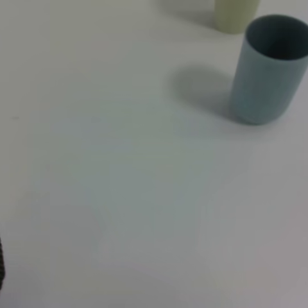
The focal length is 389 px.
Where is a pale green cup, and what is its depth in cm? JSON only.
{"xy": [235, 14], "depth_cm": 52.0}
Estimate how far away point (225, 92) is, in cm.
48.3
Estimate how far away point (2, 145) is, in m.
0.440
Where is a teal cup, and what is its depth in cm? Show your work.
Pixel: (270, 71)
Edge pixels: (242, 121), (291, 17)
Apparent size = sqrt((291 - 242)^2 + (121 - 17)^2) = 115 px
Actual size ≈ 12.0 cm
Distance = focal length * actual size / apparent size = 389 * 12.0 / 115 = 40.6 cm
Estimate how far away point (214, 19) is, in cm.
56.3
